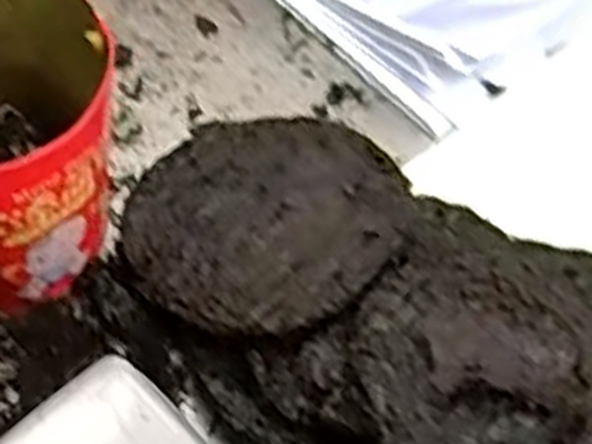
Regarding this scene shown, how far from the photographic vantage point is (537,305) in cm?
64.3

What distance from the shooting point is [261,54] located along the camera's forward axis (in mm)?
855

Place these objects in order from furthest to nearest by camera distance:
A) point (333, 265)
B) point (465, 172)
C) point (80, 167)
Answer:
point (465, 172) > point (333, 265) > point (80, 167)

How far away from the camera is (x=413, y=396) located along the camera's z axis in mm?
613

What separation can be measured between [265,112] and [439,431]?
32.5cm

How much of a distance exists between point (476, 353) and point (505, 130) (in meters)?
0.285

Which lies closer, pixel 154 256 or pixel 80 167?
pixel 80 167

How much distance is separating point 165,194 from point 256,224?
8.2cm

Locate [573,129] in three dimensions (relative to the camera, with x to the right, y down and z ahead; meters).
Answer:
(0.222, -0.074, 0.880)

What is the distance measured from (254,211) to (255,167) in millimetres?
44

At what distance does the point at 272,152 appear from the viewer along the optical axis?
0.759 metres

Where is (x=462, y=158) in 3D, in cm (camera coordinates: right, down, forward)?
(12.6, -4.8, 82.0)

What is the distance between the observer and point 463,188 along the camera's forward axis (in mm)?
820

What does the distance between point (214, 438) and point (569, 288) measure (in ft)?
0.806

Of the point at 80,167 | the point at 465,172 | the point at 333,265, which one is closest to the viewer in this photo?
the point at 80,167

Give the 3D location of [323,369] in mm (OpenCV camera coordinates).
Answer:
(17, 94, 645)

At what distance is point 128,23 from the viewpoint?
0.847 metres

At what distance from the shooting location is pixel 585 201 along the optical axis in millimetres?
854

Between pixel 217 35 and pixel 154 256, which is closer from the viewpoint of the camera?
pixel 154 256

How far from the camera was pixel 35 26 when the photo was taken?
2.241 ft

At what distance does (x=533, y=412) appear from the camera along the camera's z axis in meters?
0.603

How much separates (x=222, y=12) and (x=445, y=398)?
0.417m
